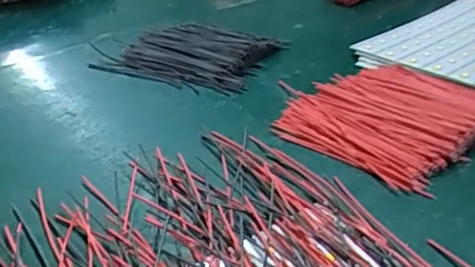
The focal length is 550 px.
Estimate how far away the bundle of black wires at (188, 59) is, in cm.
52.2
